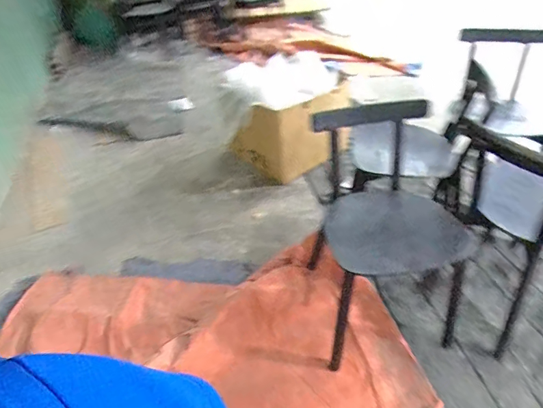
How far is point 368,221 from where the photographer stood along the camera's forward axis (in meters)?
1.511

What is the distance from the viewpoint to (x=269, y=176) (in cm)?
249.6

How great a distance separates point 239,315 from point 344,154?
1.035 meters

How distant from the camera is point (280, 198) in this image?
2.152m

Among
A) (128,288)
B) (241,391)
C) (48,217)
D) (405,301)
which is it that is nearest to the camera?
(241,391)

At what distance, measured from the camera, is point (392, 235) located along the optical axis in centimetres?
145.8

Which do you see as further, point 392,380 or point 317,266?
point 317,266

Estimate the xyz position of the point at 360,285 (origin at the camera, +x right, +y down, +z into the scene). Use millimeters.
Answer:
(340, 312, 1569)

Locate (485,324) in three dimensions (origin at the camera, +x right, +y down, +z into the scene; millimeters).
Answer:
(745, 420, 1419)

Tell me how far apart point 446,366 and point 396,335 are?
0.615 feet

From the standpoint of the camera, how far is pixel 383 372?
1.443 metres

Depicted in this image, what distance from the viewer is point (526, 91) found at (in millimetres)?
1910

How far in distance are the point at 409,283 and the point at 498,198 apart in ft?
1.523

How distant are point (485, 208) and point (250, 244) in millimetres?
1110

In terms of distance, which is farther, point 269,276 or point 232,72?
point 232,72

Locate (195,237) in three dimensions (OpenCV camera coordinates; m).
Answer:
(-0.372, 0.165, 1.990)

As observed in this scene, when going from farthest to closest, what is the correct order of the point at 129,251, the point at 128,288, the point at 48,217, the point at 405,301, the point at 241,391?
the point at 48,217
the point at 129,251
the point at 128,288
the point at 405,301
the point at 241,391

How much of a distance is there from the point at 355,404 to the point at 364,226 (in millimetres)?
602

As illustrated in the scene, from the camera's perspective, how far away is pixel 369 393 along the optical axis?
1355 millimetres

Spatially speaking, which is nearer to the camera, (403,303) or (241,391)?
(241,391)

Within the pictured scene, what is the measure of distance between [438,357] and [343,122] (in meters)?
0.894

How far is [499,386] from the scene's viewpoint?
1326 mm

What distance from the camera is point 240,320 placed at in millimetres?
1546
